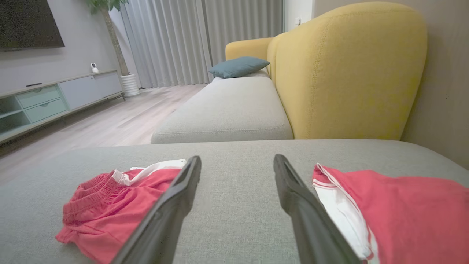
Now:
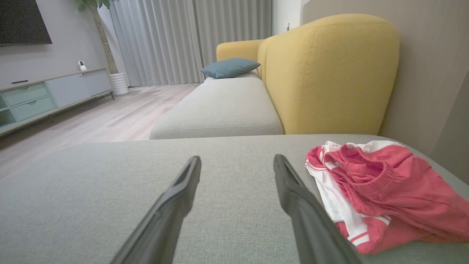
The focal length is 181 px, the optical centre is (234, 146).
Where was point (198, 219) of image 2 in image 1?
[182, 247]
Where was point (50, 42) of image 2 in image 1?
[62, 45]
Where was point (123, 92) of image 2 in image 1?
[134, 94]
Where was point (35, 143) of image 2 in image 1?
[47, 144]
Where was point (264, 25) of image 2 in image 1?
[275, 24]
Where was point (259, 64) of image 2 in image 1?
[269, 63]
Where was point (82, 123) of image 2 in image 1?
[93, 125]
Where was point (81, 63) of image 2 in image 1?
[93, 66]
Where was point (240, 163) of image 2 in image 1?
[239, 175]
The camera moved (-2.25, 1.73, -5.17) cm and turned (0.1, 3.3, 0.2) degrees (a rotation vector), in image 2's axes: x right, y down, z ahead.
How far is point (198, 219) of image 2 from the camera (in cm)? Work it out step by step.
Match in image 1: (182, 247)
Lens distortion: small
Corrected for the turn = (182, 247) rotated by (-0.1, -3.3, -0.2) degrees = (171, 249)
Disparity in y = 249 - 219 = 30 px
Pixels from centre = 249 - 146 = 103 px
Depth = (focal length * move down - pixels from centre * move ahead) / disparity = (181 * 1.73 - 103 * (-5.17)) / 30 = (313.13 - (-532.51)) / 30 = 845.64 / 30 = 28.2 cm
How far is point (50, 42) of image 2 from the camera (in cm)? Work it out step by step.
Match in image 1: (62, 45)
Lens distortion: too large to triangulate
Depth by eye ≈ 211.8 cm
